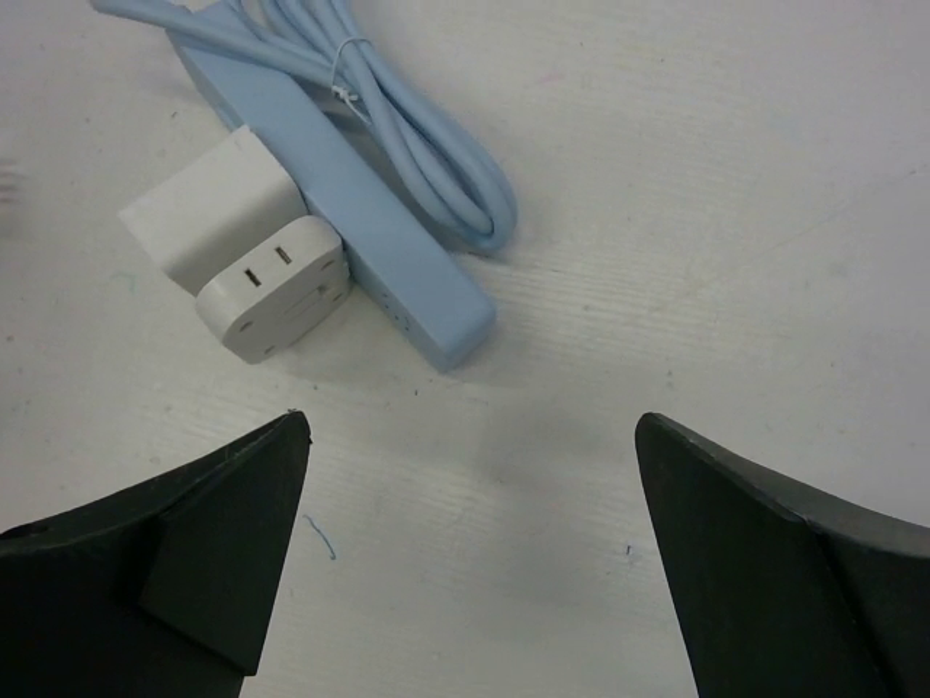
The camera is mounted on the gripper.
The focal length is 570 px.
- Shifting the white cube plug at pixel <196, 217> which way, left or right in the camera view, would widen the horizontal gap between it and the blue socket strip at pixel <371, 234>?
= left
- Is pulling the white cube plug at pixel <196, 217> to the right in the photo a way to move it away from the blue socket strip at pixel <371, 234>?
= no
